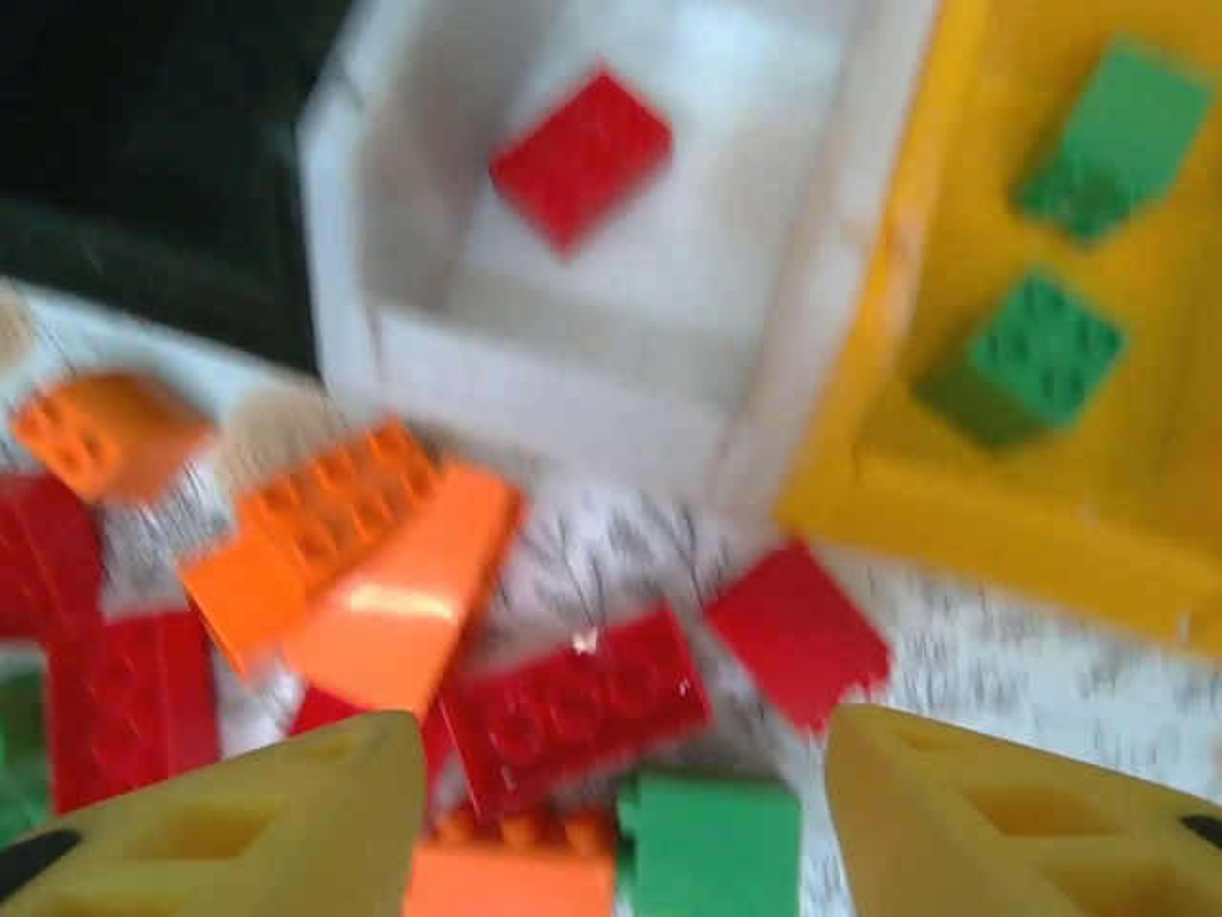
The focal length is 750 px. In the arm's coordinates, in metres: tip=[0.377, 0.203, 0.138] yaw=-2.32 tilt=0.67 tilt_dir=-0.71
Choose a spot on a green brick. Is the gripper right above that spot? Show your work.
Green brick: pixel (1024, 377)
Where the gripper would land: (633, 687)
Error right in the picture ≈ 0.097 m
Error up in the picture ≈ 0.073 m
Picture right, in the arm's axes = (cos(yaw), sin(yaw)) = (cos(-2.32), sin(-2.32)) = (-0.681, -0.732)
Picture up, in the arm's axes = (-sin(yaw), cos(yaw)) = (0.732, -0.681)
Move = error right * picture right + error up * picture up = 0.097 * (-0.681, -0.732) + 0.073 * (0.732, -0.681) = (-0.013, -0.121) m
Goal = tip + move = (0.377, 0.203) + (-0.013, -0.121) = (0.364, 0.082) m
Length of the move = sqrt((-0.013)^2 + (-0.121)^2) = 0.122 m
Lined up (within 0.02 m)? 0.122 >= 0.02, so no
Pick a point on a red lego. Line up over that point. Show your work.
Red lego: pixel (600, 144)
Where the gripper would land: (633, 687)
Error right in the picture ≈ -0.007 m
Error up in the picture ≈ 0.153 m
Picture right, in the arm's axes = (cos(yaw), sin(yaw)) = (cos(-2.32), sin(-2.32)) = (-0.681, -0.732)
Picture up, in the arm's axes = (-sin(yaw), cos(yaw)) = (0.732, -0.681)
Move = error right * picture right + error up * picture up = -0.007 * (-0.681, -0.732) + 0.153 * (0.732, -0.681) = (0.117, -0.099) m
Goal = tip + move = (0.377, 0.203) + (0.117, -0.099) = (0.494, 0.104) m
Length of the move = sqrt(0.117^2 + (-0.099)^2) = 0.153 m
Lined up before the move (within 0.02 m)? 0.153 >= 0.02, so no
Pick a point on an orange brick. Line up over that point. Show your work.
Orange brick: pixel (111, 434)
Where the gripper would land: (633, 687)
Error right in the picture ≈ -0.139 m
Error up in the picture ≈ 0.067 m
Picture right, in the arm's axes = (cos(yaw), sin(yaw)) = (cos(-2.32), sin(-2.32)) = (-0.681, -0.732)
Picture up, in the arm's axes = (-sin(yaw), cos(yaw)) = (0.732, -0.681)
Move = error right * picture right + error up * picture up = -0.139 * (-0.681, -0.732) + 0.067 * (0.732, -0.681) = (0.144, 0.056) m
Goal = tip + move = (0.377, 0.203) + (0.144, 0.056) = (0.521, 0.259) m
Length of the move = sqrt(0.144^2 + 0.056^2) = 0.155 m
Lined up before the move (within 0.02 m)? 0.155 >= 0.02, so no
